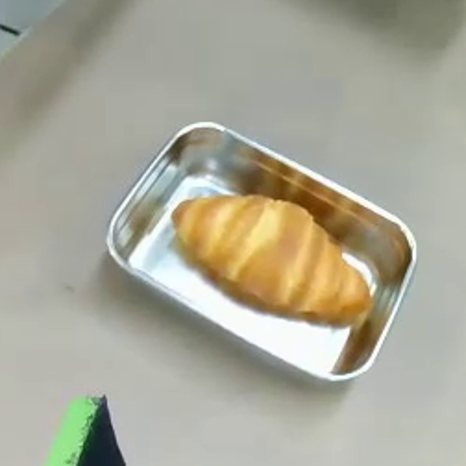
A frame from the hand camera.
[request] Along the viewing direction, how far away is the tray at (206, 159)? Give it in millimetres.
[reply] 483
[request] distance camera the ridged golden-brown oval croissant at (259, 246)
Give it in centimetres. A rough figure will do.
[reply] 44
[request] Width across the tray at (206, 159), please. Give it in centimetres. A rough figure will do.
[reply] 12
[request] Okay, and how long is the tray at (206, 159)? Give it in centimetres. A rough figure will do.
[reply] 19
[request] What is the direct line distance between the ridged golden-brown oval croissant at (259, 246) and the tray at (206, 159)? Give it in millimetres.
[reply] 87
